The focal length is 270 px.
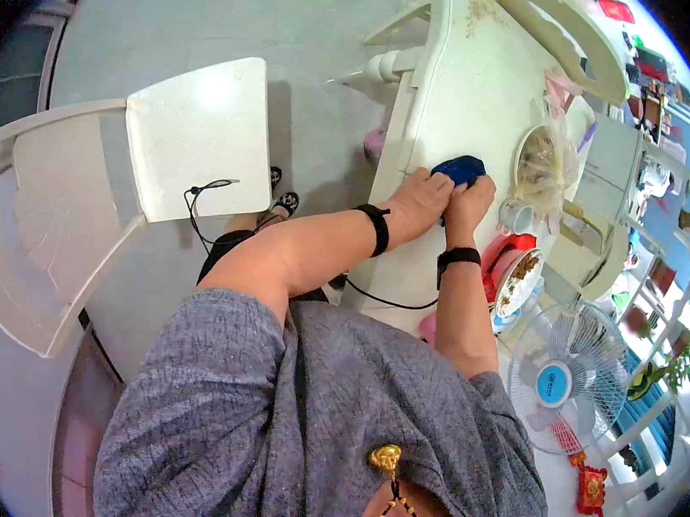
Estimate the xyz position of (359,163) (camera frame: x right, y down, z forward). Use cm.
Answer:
(6.6, -43.3, 115.0)

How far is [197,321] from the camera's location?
6.16 inches

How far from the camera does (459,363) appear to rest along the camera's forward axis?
12.12 inches

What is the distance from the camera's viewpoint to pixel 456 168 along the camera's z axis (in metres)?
0.438

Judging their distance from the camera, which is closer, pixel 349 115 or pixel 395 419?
pixel 395 419

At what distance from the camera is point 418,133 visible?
15.76 inches

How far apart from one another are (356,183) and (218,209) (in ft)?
2.257

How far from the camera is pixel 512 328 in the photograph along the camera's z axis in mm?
731

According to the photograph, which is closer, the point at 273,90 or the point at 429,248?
the point at 429,248

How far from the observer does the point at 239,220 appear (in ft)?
2.971

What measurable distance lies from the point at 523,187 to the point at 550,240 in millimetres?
363

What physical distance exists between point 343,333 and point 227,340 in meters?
0.120

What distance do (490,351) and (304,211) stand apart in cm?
97.0

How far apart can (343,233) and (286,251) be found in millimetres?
81

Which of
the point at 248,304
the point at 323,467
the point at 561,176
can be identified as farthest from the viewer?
the point at 561,176

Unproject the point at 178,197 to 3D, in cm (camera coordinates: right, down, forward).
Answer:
(-45.2, -17.5, 60.9)

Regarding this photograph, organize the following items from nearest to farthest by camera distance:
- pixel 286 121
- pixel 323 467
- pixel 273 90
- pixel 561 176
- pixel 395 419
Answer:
pixel 323 467
pixel 395 419
pixel 561 176
pixel 273 90
pixel 286 121

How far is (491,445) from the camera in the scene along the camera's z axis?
0.170 m

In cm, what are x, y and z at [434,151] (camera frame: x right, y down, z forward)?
(15.6, -18.9, 42.0)

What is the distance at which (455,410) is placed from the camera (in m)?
0.201

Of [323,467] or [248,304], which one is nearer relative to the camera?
[323,467]

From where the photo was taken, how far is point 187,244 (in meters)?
1.151

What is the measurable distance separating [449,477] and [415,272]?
0.440 m
